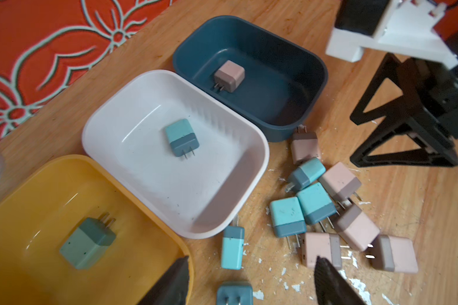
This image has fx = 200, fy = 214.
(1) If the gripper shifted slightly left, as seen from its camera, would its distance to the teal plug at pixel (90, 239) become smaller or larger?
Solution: smaller
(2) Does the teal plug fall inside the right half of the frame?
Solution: no
